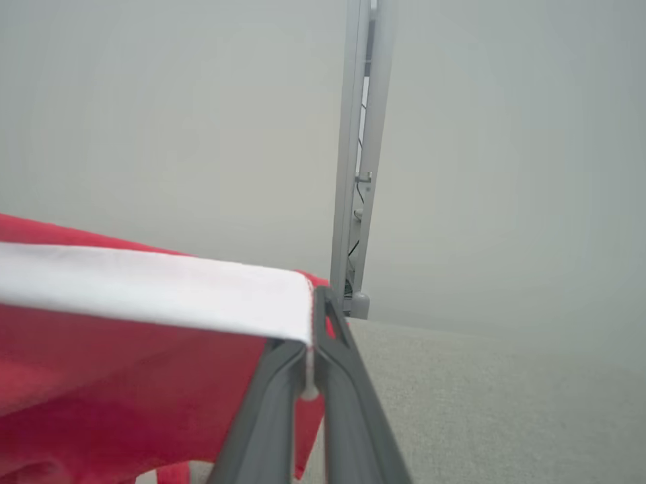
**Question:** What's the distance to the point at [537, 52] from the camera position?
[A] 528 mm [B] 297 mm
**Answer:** [A]

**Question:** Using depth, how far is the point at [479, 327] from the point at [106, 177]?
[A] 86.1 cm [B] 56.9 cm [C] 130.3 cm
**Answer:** [A]

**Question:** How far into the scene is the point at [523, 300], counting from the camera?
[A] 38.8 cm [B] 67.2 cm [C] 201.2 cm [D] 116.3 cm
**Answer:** [B]

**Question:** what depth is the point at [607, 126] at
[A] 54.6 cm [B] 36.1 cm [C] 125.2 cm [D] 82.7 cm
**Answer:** [A]

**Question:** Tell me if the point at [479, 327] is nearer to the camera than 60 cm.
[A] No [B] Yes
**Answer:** [A]

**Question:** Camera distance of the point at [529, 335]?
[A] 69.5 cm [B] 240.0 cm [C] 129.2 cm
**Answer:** [A]

